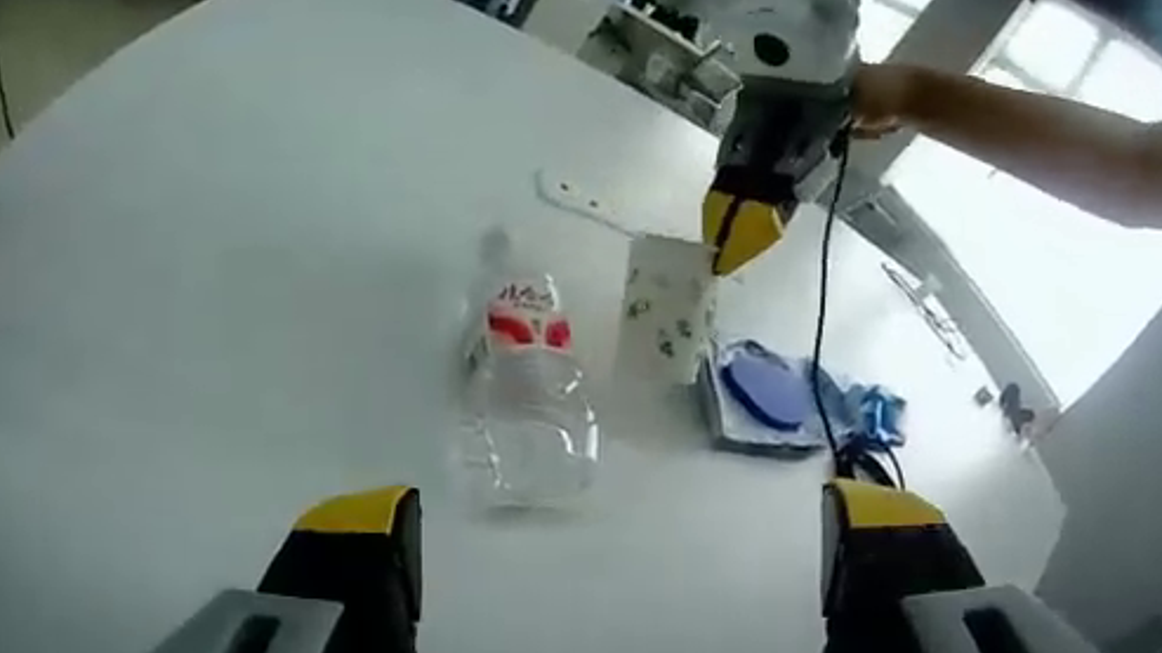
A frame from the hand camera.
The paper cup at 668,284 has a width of 0.051 metres.
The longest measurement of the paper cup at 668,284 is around 0.081 metres.
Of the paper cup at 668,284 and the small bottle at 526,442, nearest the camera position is the small bottle.
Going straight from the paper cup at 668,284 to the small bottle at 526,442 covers 0.119 metres.
